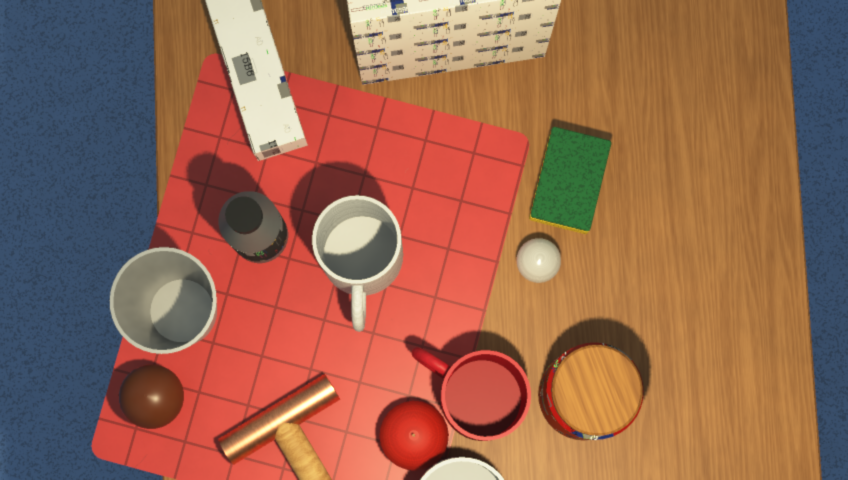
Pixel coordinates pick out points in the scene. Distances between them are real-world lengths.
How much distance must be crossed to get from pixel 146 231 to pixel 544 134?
1023mm

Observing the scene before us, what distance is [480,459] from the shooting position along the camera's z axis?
4.652 feet

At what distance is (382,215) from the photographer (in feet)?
4.562

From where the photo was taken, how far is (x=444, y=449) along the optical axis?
1383 mm

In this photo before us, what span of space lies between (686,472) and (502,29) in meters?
0.426

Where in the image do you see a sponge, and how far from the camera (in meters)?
(570, 180), 1.425 meters

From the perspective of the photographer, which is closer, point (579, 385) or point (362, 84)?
point (579, 385)

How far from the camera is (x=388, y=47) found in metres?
1.343

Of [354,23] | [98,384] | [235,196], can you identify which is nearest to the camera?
[354,23]

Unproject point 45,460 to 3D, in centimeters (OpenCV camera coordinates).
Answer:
(-54.6, 31.8, 229.2)

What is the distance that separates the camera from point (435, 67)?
1.439 m

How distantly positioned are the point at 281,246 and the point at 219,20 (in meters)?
0.212

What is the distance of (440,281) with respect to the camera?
1438 mm

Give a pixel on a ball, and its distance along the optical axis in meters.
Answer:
[538, 260], 1.401 meters

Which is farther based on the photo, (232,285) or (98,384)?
(98,384)

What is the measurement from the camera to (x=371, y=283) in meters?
1.349

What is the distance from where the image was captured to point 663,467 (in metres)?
1.416

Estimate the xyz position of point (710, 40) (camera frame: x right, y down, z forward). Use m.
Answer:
(0.264, -0.184, 1.467)

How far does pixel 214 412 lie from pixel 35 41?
112.1 cm
